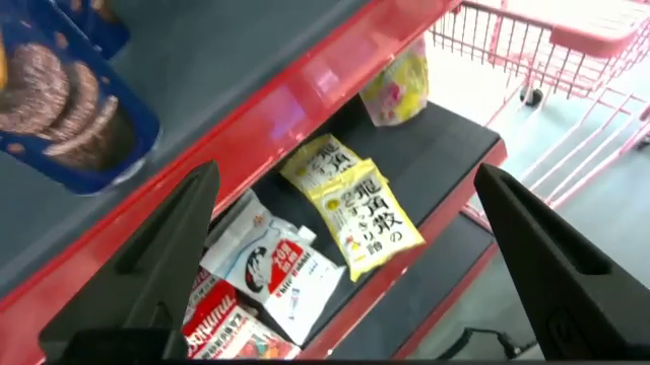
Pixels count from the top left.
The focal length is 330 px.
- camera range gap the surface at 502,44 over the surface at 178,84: 335 mm
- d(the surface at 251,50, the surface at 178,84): 52 mm
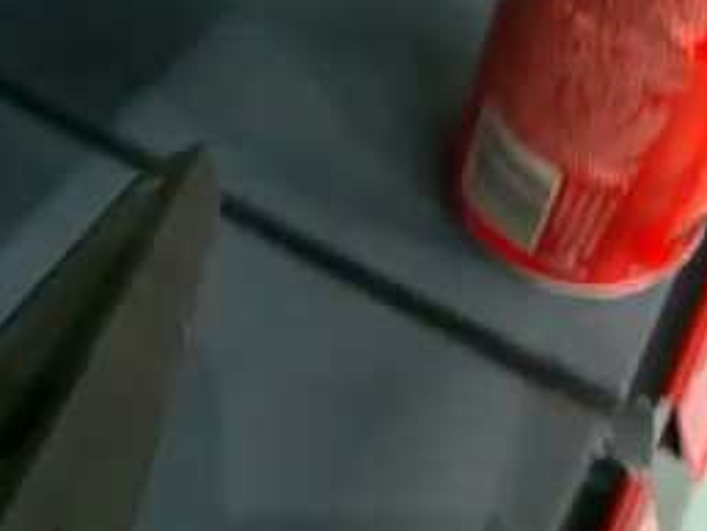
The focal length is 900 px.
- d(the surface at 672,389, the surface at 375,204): 83 mm
